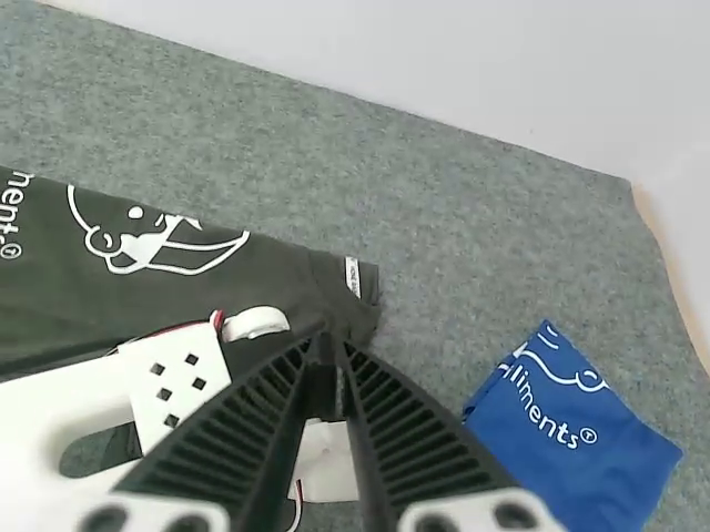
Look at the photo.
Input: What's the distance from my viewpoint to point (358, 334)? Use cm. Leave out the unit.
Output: 39.3
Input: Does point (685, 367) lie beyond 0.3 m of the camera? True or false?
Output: true
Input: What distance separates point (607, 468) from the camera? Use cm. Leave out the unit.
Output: 37.6
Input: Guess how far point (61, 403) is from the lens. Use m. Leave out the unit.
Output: 0.160
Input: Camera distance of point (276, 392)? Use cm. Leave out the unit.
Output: 10.6
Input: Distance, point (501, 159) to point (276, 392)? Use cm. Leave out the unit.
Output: 53.9
